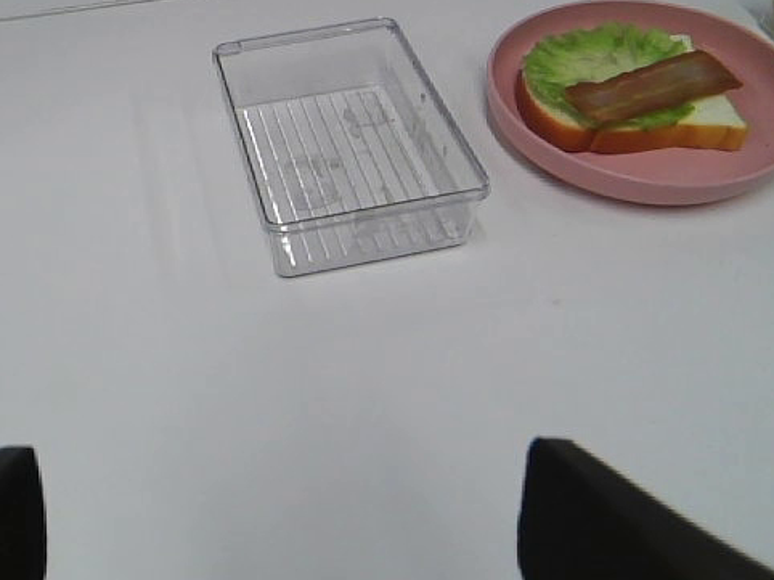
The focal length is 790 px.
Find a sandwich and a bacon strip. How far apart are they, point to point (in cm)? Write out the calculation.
Sandwich: pixel (615, 87), depth ≈ 53.8 cm
Bacon strip: pixel (688, 76), depth ≈ 54.1 cm
Offset across the image ≈ 5.0 cm
Depth offset = 54.1 − 53.8 = 0.3 cm
Distance = √(offset across the image² + depth offset²) = √(5.0² + 0.3²) = 5.0 cm
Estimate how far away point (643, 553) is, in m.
0.09
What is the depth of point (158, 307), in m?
0.46
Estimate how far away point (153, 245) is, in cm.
49.6
